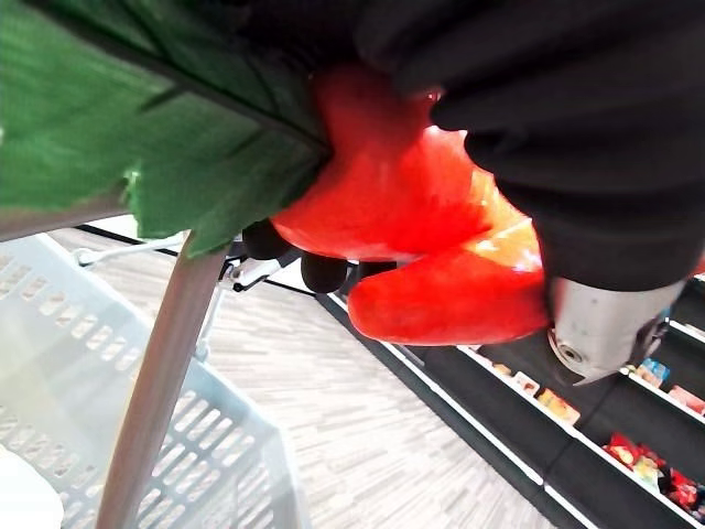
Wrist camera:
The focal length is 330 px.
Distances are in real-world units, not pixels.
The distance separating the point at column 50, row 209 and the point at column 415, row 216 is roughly 0.082 m.
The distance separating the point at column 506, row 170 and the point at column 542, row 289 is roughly 0.047 m.
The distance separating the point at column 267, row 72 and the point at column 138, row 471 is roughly 0.133 m.
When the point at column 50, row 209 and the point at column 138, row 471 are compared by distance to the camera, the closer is the point at column 50, row 209.
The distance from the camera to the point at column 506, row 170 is 0.060 m.
